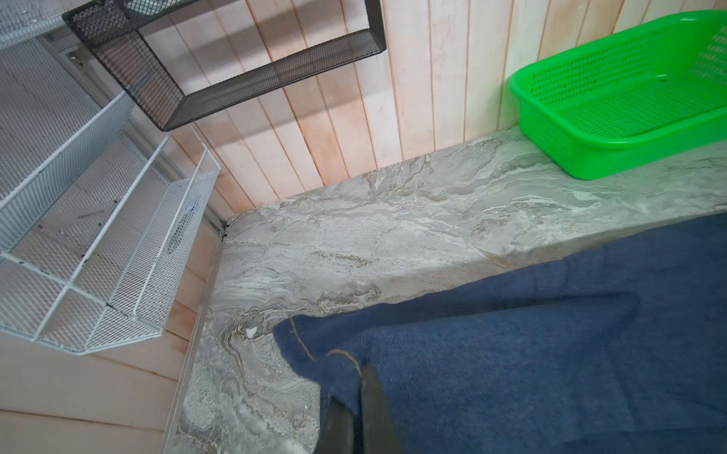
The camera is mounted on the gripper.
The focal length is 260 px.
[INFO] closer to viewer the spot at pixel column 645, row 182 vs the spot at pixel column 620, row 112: spot at pixel column 645, row 182
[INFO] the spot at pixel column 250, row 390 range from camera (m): 0.36
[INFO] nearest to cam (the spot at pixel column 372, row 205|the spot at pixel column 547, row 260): spot at pixel column 547, row 260
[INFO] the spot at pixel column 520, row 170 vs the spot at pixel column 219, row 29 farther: spot at pixel column 520, row 170
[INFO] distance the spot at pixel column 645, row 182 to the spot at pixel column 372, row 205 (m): 0.44
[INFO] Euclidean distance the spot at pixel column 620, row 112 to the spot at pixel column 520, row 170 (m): 0.23
